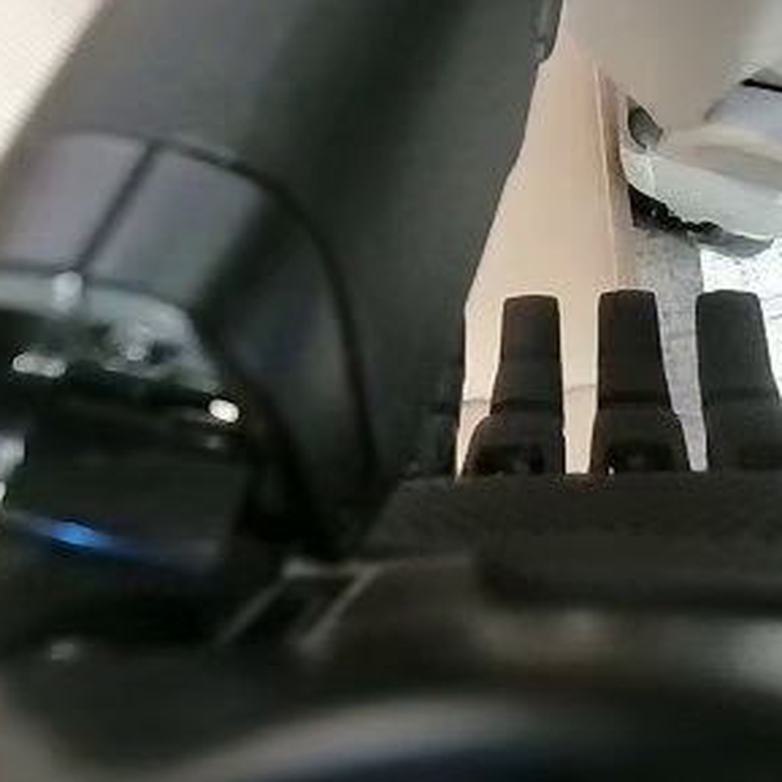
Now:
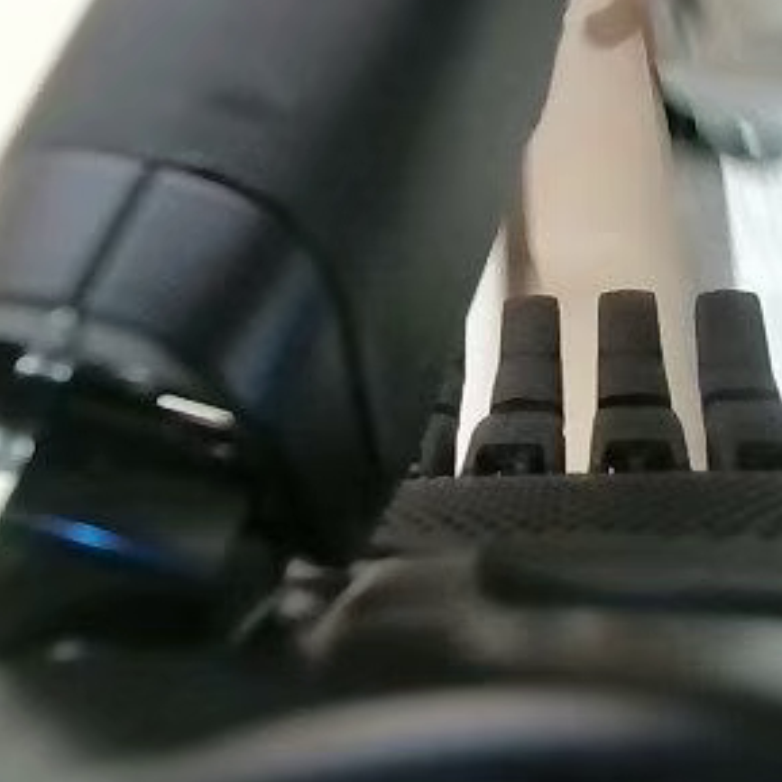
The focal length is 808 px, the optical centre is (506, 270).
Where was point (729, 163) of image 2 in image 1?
[702, 249]
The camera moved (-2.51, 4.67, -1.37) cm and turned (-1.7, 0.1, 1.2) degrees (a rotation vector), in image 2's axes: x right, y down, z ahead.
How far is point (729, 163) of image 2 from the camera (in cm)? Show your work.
Same point in image 1: (702, 249)
Lens distortion: small
Without the rotation = (702, 249) rotated by (1.7, -0.1, -1.2) degrees = (700, 221)
Parallax in y = 221 - 163 = 58 px
Pixels from centre = 221 - 270 = -49 px
Depth = (focal length * move down - pixels from centre * move ahead) / parallax = (808 * 4.67 - (-49) * (-1.37)) / 58 = (3773.36 - 67.13) / 58 = 3706.23 / 58 = 63.9 cm
